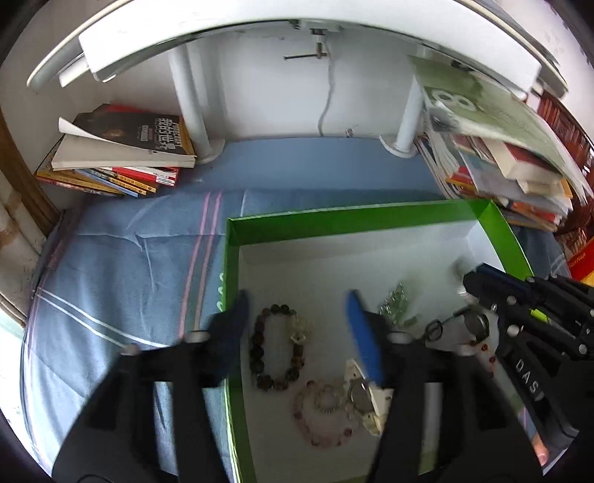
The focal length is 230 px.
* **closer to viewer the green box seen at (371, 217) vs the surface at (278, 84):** The green box seen at (371, 217).
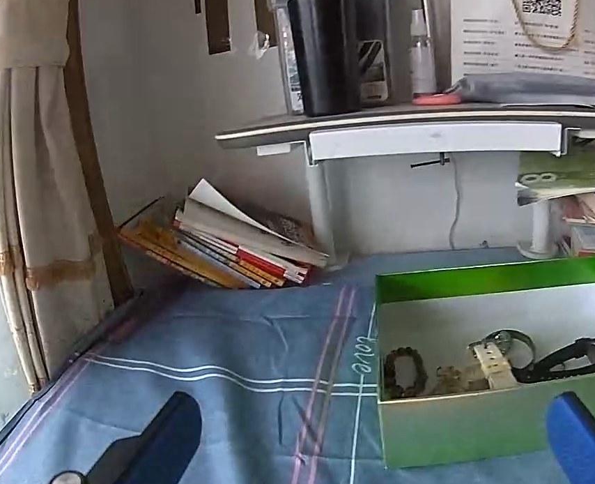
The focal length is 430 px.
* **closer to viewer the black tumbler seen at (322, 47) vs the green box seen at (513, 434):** The green box.
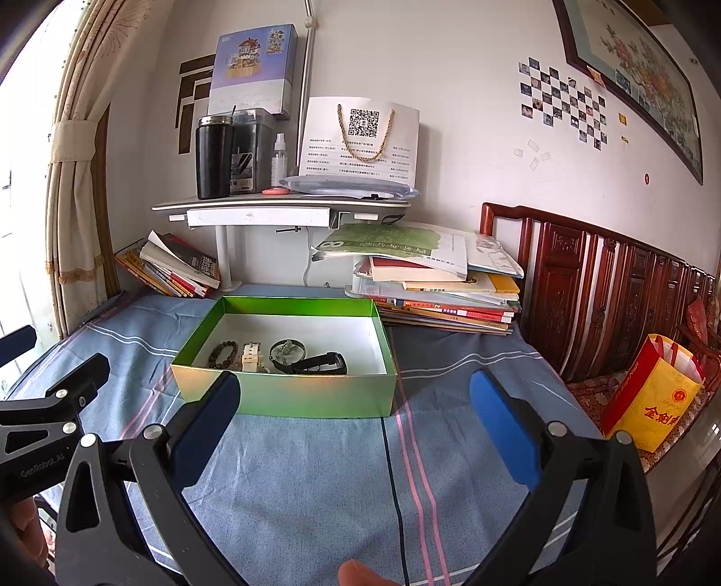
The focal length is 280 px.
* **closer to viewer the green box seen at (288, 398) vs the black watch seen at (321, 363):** The green box.
